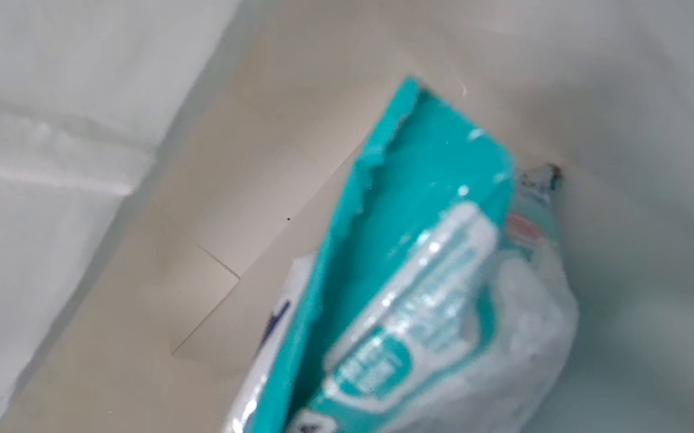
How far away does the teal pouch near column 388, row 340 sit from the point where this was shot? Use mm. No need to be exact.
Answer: Maybe 89 mm.
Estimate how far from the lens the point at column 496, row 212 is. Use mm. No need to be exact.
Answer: Roughly 90 mm from the viewpoint.
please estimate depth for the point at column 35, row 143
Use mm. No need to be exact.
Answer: I'd say 57 mm.
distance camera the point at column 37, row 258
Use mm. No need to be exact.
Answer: Roughly 67 mm.
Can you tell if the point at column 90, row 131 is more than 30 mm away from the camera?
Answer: Yes
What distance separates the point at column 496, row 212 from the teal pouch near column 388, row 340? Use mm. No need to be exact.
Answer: They're about 23 mm apart.
